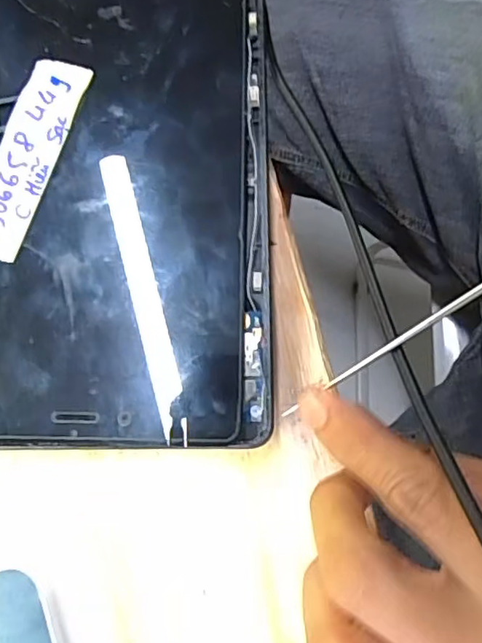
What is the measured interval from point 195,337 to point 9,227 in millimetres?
85

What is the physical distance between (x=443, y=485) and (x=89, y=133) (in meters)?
0.185

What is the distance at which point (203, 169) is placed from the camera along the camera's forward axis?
23.1 cm

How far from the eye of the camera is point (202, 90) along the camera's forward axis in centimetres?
23.9

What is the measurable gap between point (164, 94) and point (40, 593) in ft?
0.643

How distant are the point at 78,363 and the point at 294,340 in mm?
85

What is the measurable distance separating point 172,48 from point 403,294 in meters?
0.689

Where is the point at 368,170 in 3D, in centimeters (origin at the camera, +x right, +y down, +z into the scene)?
(10.5, -12.5, 48.0)

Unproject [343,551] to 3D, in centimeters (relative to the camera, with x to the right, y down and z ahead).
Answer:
(2.8, 6.3, 15.7)

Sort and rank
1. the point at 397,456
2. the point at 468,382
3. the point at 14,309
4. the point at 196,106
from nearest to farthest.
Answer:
the point at 397,456 → the point at 14,309 → the point at 196,106 → the point at 468,382

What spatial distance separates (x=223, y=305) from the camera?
0.218m

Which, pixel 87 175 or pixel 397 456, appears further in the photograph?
pixel 87 175

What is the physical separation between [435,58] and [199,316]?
0.340 m

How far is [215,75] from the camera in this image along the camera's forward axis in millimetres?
240

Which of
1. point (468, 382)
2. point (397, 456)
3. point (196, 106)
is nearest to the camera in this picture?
point (397, 456)

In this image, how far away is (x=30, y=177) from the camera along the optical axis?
8.95 inches

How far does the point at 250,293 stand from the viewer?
225 millimetres

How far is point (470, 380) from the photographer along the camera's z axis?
1.398 feet

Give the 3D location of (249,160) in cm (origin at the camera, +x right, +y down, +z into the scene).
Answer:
(0.3, -6.7, 23.9)

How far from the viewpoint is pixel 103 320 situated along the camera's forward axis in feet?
0.703

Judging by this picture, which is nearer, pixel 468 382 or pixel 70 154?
pixel 70 154

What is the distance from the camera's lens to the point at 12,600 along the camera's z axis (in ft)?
0.631

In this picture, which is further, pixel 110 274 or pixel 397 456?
pixel 110 274
